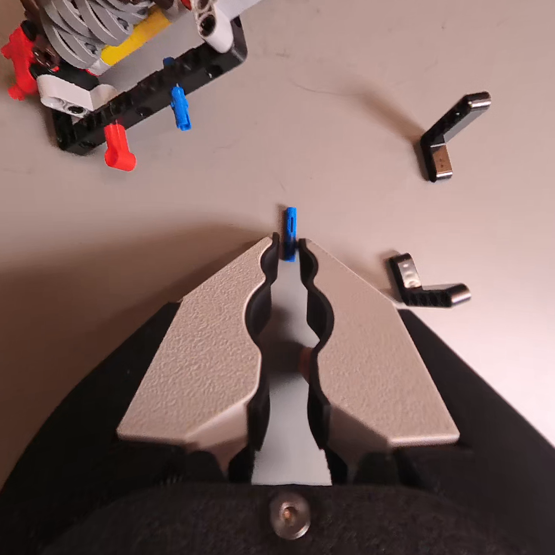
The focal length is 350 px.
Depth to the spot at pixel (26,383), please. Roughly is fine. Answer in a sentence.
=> Along the camera's viewing axis, the spot at pixel (26,383) is 0.15 metres out.
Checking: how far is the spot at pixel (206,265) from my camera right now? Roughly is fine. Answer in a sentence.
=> As far as I can tell, the spot at pixel (206,265) is 0.15 metres from the camera.
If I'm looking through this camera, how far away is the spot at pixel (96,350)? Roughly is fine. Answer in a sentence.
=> As far as I can tell, the spot at pixel (96,350) is 0.15 metres from the camera.
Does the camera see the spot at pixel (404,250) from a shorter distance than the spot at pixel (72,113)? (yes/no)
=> No.
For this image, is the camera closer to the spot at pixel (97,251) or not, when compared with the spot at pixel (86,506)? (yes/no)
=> No.
